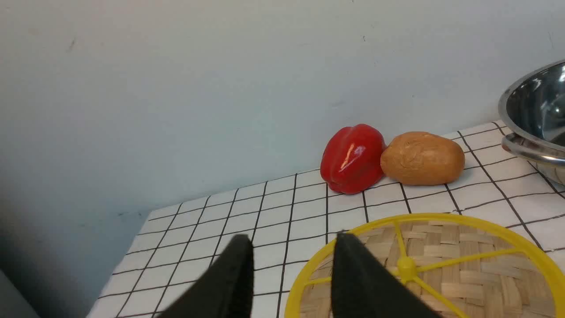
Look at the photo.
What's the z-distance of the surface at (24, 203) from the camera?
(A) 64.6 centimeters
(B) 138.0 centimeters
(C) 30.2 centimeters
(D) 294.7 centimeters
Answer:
A
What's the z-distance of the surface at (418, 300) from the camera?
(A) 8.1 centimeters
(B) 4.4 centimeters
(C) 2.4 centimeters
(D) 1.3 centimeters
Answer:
A
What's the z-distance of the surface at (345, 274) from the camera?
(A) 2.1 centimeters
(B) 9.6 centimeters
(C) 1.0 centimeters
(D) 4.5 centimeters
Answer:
B
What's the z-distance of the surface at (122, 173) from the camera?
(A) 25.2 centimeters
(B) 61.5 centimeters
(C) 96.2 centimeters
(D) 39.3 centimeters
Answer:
B
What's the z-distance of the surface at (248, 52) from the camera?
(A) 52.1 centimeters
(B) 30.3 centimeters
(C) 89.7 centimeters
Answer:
A
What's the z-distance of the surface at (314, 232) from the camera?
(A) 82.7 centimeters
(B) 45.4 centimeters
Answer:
B
